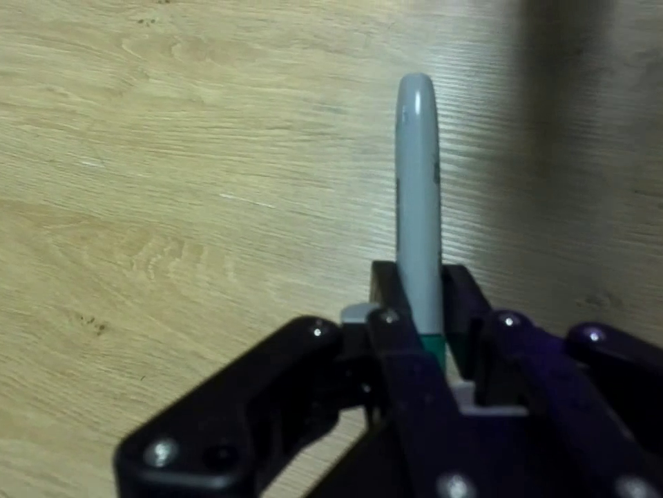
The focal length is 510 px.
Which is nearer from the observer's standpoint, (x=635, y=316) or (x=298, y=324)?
(x=298, y=324)

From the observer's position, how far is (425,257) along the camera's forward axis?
15.8 centimetres

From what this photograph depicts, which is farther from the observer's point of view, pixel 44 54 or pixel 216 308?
pixel 44 54

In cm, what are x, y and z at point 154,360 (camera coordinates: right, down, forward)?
(-11.0, 6.9, 31.3)

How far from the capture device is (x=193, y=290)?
324 mm

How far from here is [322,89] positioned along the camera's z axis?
362 millimetres

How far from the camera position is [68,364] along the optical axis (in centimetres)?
32.2

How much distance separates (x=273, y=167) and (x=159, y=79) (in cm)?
13.2

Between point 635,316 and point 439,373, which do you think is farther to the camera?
point 635,316

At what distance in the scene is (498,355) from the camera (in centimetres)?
11.6

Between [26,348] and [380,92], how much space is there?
294mm

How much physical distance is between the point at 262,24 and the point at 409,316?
0.34 metres

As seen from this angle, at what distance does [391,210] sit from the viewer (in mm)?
318

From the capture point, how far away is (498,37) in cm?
34.9

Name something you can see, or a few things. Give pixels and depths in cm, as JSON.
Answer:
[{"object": "green marker", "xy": [418, 173], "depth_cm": 16.8}]

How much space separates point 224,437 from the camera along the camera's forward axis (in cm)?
8.6

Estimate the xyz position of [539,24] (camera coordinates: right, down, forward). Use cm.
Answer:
(14.0, -15.1, 34.6)

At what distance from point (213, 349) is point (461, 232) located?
0.17 meters
